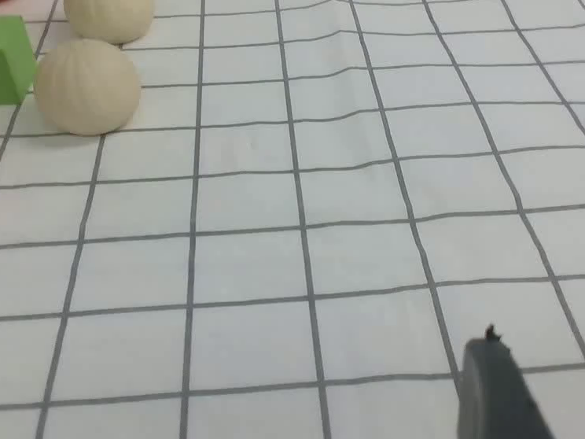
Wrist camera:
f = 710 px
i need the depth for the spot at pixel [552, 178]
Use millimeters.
325 millimeters
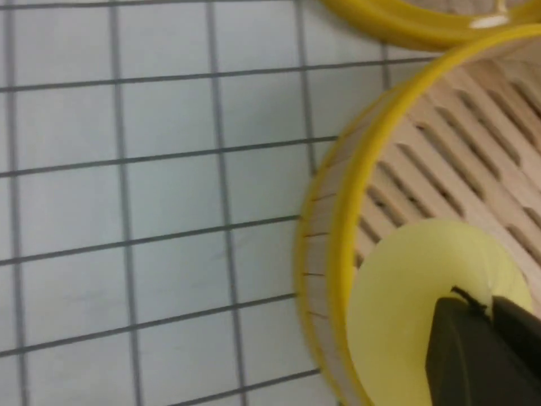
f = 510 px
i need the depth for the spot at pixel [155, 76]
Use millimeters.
260 millimeters
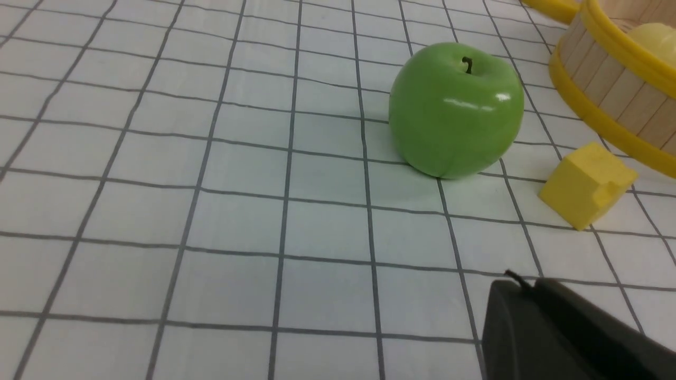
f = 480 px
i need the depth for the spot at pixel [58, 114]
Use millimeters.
283 millimeters
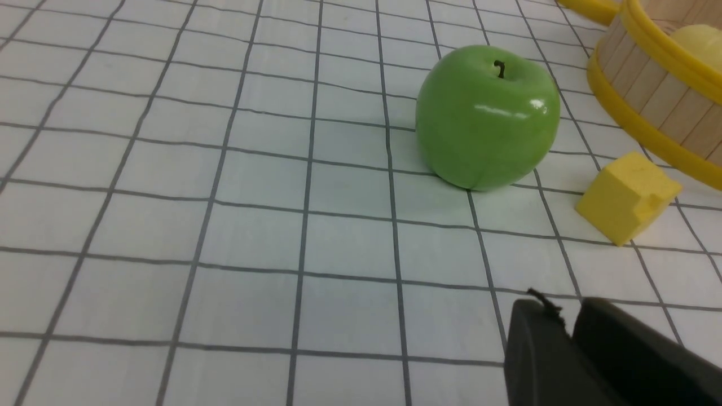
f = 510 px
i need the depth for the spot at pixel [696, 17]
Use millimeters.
468 millimeters
